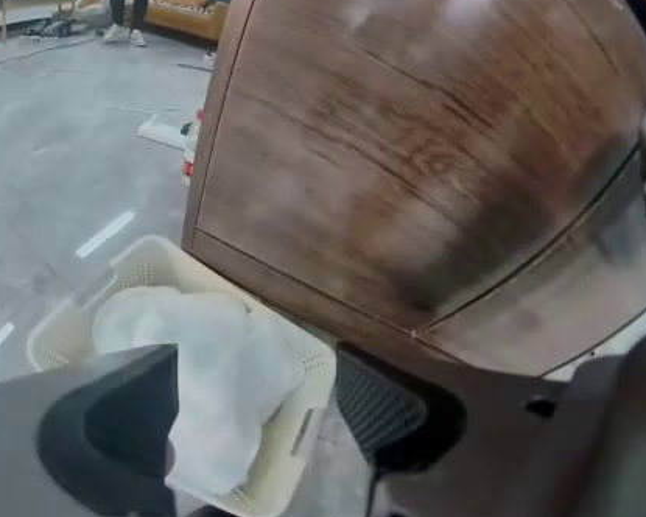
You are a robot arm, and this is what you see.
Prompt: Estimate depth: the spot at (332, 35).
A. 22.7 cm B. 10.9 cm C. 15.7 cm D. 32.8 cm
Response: C

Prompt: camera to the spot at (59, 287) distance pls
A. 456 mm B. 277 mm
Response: B

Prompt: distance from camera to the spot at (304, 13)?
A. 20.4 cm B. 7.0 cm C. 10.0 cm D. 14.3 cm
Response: D

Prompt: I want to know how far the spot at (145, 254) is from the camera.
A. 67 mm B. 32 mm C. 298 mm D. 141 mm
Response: C

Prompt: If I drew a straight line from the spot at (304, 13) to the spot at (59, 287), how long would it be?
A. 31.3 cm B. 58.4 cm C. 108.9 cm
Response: B

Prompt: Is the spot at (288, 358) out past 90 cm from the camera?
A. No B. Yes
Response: A

